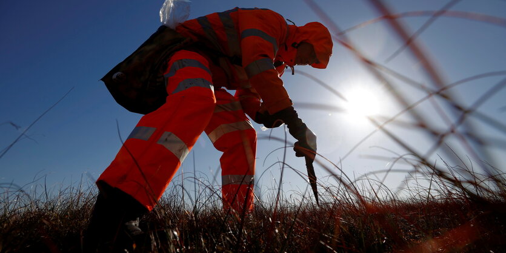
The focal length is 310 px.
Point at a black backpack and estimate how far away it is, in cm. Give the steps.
Pixel: (145, 73)
Edge pixels: (122, 105), (174, 30)
Apparent span = sqrt((174 - 122)**2 + (105 - 30)**2) = 91 px
True span ~ 37.3 cm
Distance = focal length * true span / apparent span = 310 * 37.3 / 91 = 127.1 cm
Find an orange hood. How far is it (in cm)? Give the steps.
Pixel: (311, 37)
Edge pixels: (280, 48), (332, 43)
Apparent span = sqrt((332 - 280)**2 + (48 - 43)**2) = 52 px
True span ~ 29.0 cm
Distance = focal length * true span / apparent span = 310 * 29.0 / 52 = 172.9 cm
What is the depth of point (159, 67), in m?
1.265
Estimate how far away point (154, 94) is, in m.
1.296
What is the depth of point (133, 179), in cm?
87.2
